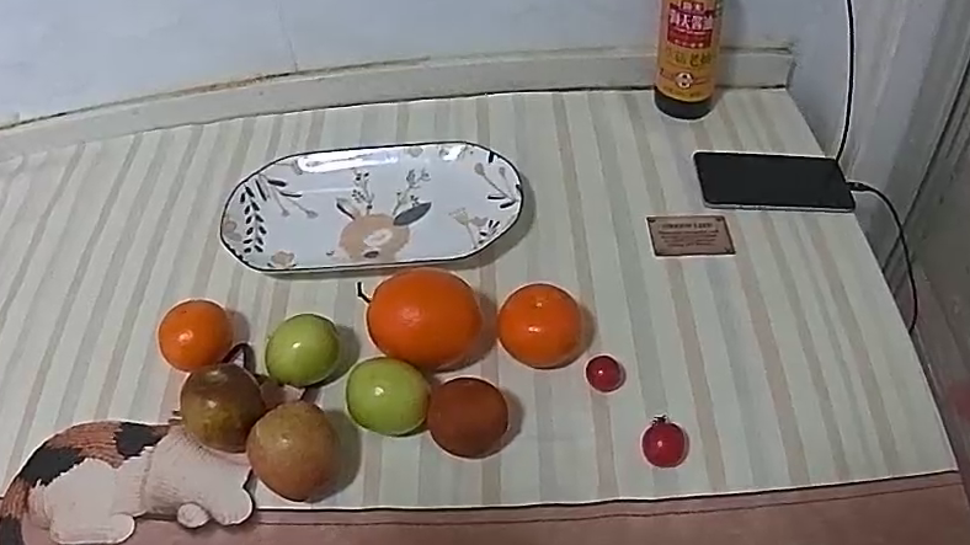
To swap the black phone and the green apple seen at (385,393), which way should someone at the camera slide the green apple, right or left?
right
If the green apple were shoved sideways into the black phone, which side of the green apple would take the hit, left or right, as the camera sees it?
right
